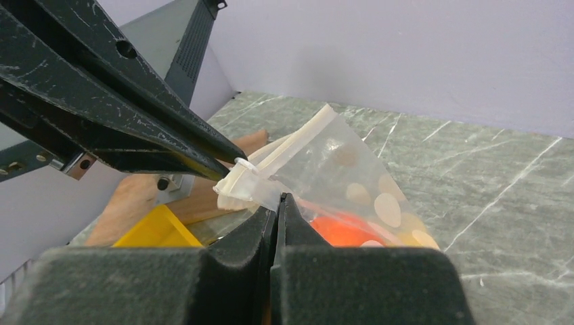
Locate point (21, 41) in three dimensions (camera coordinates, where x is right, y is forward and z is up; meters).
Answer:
(-0.104, 0.112, 0.046)

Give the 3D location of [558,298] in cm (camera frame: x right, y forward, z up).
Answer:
(26.8, 29.3, -13.8)

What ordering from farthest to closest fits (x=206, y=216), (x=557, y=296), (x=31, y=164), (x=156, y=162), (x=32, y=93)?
(x=206, y=216) > (x=31, y=164) > (x=557, y=296) > (x=156, y=162) > (x=32, y=93)

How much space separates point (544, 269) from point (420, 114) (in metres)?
0.317

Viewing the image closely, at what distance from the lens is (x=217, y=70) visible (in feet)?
3.073

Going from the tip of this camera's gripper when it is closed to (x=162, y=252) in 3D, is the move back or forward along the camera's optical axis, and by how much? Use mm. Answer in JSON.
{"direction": "back", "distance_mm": 116}

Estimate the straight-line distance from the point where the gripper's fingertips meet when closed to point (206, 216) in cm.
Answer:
46.0

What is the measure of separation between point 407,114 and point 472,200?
22.6 centimetres

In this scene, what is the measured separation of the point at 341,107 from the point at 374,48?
0.563 ft

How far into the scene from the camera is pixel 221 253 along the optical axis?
0.235 feet

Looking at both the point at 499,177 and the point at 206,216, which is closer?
the point at 499,177

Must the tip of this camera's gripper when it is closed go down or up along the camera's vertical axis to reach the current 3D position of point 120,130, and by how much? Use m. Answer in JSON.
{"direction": "up", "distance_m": 0.033}

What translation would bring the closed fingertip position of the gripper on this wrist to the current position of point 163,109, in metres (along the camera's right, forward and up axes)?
(-0.059, -0.002, 0.045)

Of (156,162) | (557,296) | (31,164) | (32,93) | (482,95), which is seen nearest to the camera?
(32,93)

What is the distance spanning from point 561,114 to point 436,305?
20.36 inches

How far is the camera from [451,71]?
0.459m

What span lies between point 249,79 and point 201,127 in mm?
766

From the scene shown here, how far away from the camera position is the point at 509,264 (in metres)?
0.329

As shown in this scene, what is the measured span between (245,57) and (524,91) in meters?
0.639

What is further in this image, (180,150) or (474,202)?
(474,202)

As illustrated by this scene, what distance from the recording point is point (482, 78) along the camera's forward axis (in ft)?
1.421

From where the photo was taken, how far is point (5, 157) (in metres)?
0.365

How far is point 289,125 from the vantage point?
27.52 inches

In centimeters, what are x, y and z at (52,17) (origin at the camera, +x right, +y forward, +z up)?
(-9.9, 11.9, 5.9)

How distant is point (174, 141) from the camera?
0.482 ft

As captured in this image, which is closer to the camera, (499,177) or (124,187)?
(499,177)

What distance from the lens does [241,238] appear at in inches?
3.39
